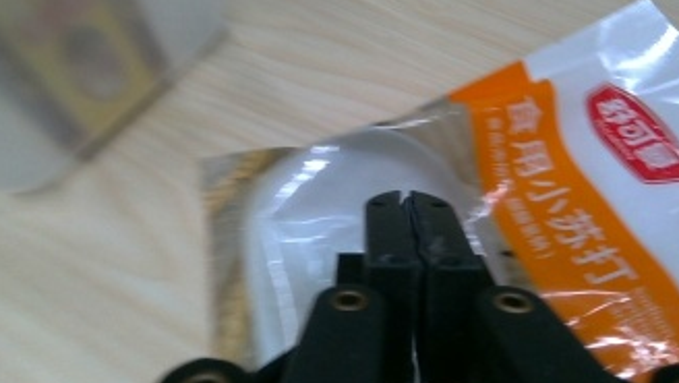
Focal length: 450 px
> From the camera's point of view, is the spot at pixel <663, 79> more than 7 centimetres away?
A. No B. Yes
B.
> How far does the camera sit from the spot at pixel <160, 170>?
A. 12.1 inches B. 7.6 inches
B.
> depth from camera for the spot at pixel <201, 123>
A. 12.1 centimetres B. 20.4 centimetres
B.
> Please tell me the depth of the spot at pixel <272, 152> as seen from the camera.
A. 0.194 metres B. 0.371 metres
A.
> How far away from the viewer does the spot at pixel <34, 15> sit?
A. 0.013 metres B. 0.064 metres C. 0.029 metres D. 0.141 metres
D.
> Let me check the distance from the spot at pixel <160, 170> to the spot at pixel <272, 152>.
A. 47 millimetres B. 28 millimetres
A.
